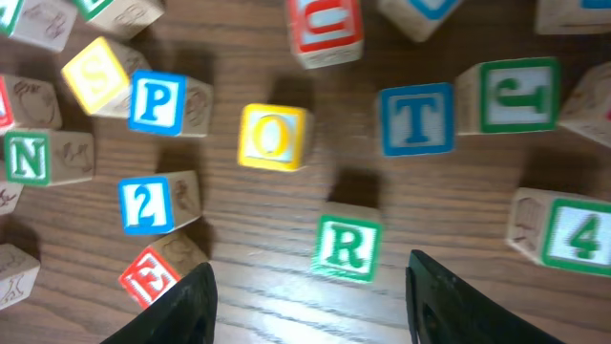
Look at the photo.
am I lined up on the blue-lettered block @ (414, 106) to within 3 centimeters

No

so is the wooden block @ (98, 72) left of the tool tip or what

Yes

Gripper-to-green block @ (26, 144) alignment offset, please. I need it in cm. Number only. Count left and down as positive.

[15.5, -1.3]

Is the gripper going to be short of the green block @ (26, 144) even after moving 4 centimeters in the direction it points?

Yes

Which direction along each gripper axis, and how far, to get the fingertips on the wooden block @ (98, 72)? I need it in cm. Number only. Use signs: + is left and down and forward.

[10.6, -5.1, 9.4]

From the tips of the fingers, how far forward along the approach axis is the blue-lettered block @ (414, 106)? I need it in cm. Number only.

6.3

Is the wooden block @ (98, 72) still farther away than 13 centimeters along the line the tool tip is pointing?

No

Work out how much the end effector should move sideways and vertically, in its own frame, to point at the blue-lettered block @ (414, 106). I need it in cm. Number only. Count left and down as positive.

[-4.9, -4.0]

